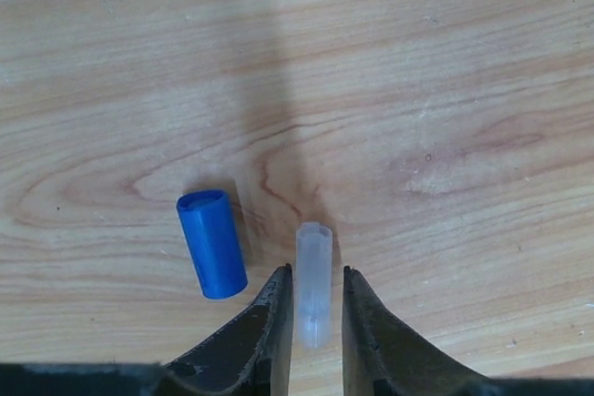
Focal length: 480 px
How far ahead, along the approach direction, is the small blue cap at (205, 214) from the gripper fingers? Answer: Roughly 7 mm ahead of the tips.
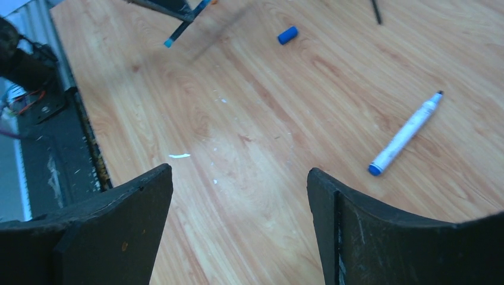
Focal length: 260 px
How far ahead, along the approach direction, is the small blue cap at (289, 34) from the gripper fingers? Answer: Roughly 301 mm ahead of the tips.
